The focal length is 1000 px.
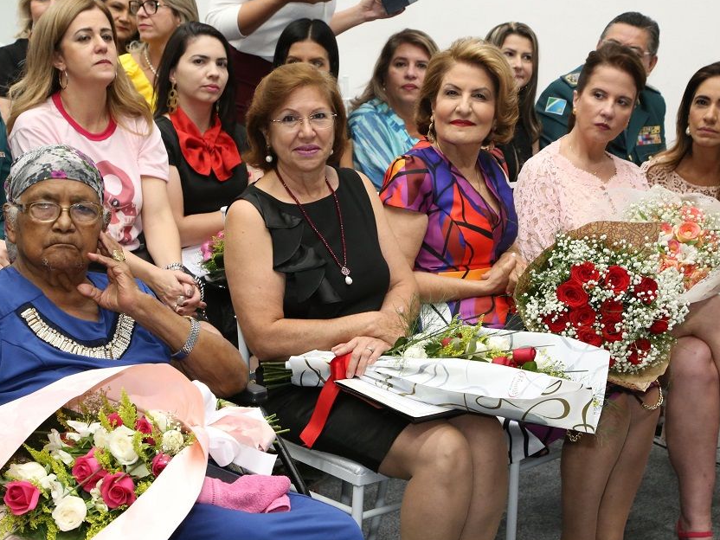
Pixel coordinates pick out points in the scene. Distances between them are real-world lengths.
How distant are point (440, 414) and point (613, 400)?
0.65m

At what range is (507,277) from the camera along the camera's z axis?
3274 mm

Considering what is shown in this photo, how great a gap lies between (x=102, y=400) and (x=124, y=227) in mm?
1221

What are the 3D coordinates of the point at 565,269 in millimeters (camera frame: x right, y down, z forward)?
(578, -1, 2829)

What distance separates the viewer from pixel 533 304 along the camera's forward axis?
112 inches

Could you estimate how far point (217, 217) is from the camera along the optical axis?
12.0 ft

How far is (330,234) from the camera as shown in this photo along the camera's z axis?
2.95 m

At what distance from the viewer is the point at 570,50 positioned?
19.1ft

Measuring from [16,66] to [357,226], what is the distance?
186cm

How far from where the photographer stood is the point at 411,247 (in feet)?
10.5

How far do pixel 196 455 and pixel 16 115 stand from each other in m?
1.61

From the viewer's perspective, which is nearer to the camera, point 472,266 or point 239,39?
point 472,266

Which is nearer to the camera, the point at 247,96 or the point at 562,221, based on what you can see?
the point at 562,221

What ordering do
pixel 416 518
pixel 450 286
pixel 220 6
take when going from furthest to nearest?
pixel 220 6 → pixel 450 286 → pixel 416 518

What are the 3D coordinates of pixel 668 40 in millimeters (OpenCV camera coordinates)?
(1706, -1271, 5582)

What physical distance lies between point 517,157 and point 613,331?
73.1 inches

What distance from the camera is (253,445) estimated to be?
2.25 m

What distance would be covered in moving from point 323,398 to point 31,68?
1.51 meters

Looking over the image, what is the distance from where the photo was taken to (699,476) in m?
3.23

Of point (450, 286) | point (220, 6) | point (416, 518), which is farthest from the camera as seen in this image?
point (220, 6)

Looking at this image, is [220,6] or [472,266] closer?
[472,266]

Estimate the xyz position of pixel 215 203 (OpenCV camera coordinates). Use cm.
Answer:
(-55, -25, 378)

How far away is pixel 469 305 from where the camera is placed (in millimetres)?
3227
